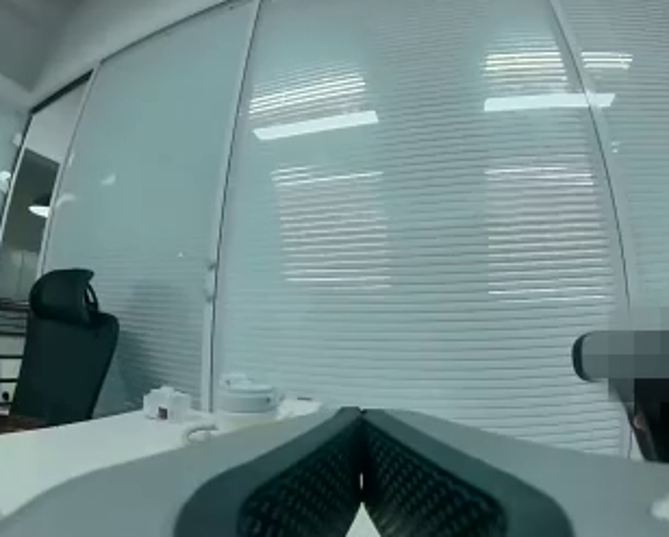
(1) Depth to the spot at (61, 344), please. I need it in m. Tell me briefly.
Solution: The estimated depth of the spot at (61, 344) from the camera is 0.84 metres.
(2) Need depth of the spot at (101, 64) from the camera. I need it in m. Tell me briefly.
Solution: The range from the camera to the spot at (101, 64) is 1.42 metres.
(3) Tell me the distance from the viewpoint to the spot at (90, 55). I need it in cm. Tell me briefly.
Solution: The camera is separated from the spot at (90, 55) by 146 centimetres.
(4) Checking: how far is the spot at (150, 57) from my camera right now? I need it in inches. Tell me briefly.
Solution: In this image, the depth of the spot at (150, 57) is roughly 50 inches.
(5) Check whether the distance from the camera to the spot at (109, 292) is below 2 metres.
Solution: yep
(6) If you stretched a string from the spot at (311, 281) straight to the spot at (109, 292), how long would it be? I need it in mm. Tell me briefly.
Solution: distance from the spot at (311, 281) to the spot at (109, 292) is roughly 799 millimetres
